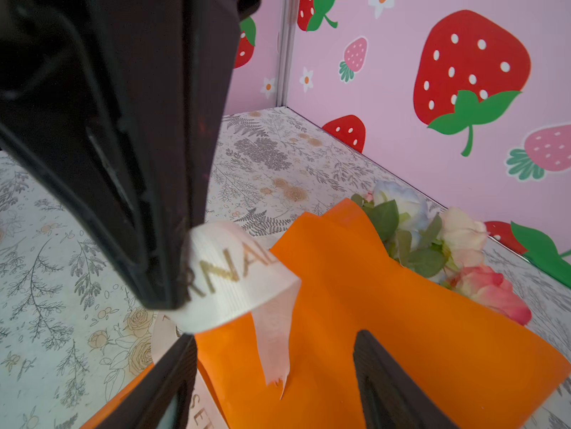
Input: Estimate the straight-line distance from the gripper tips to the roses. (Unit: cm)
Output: About 31.5 centimetres.
